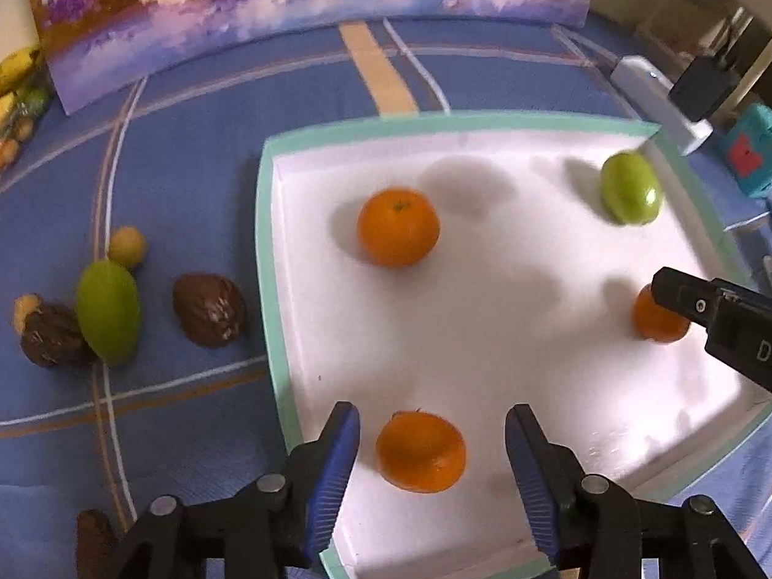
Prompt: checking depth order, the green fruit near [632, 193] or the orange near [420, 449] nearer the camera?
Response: the orange

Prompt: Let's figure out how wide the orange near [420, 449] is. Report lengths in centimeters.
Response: approx. 3.3 cm

